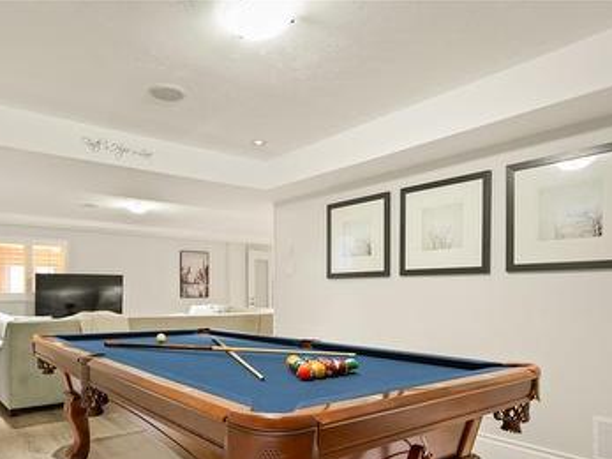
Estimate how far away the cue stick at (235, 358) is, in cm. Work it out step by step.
Endpoints: (213, 338), (264, 380)
True size ≈ 28.0 cm
Size in the image = √((264 − 213)² + (380 − 338)²) = 66 px
Focal length ≈ 460 px
Depth = focal length × true size ÷ size in the image = 460 × 28.0 ÷ 66 = 195.2 cm
